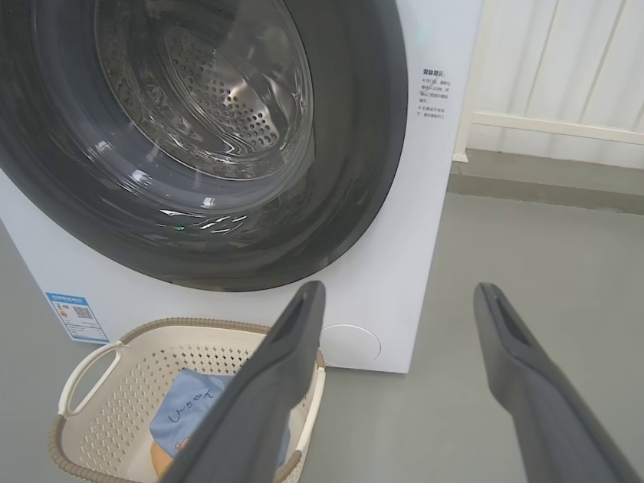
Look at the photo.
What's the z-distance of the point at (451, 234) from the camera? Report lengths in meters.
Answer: approximately 1.027 m
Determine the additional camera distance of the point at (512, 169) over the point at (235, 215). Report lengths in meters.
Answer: approximately 0.770 m
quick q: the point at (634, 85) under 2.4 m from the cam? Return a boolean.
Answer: true
